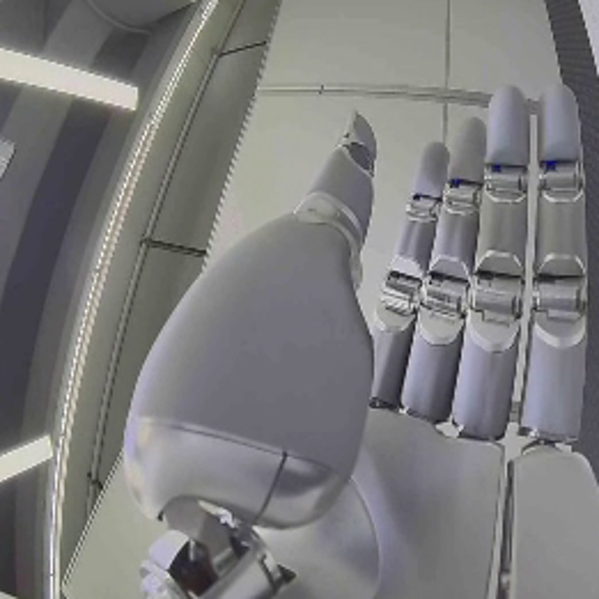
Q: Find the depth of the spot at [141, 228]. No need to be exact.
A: ~1.8 m
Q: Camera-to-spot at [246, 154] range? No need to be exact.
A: ~1.2 m
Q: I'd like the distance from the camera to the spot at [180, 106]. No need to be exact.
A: ~1.8 m
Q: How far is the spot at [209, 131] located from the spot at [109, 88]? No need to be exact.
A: ~0.7 m
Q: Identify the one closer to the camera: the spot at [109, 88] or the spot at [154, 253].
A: the spot at [109, 88]
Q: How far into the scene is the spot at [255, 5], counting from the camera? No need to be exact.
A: ~1.8 m
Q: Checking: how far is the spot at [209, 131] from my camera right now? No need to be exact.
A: ~1.8 m
